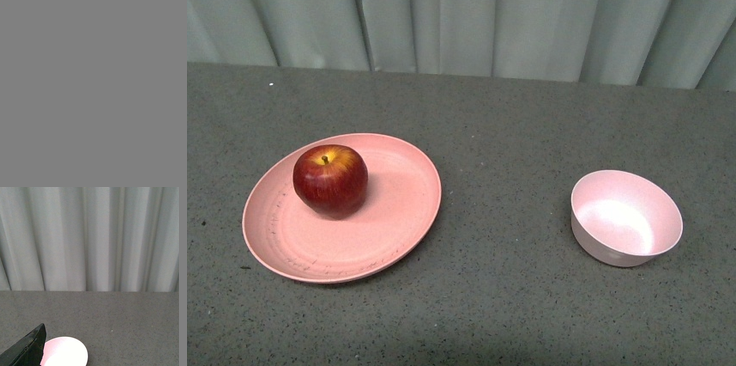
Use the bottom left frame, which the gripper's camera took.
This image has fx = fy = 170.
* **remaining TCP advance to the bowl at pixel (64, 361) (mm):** 193
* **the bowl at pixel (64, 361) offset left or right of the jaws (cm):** 9.1 left
